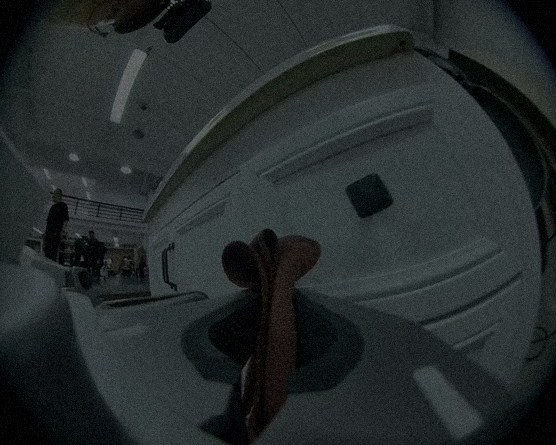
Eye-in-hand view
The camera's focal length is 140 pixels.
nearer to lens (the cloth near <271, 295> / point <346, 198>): The cloth near <271, 295>.
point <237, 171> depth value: 8.4 in.
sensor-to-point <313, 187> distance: 5.6 in.
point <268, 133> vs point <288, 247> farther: Point <268, 133>.
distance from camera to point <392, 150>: 4.0 in.
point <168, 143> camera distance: 83.7 in.
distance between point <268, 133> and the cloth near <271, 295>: 8.3 in.
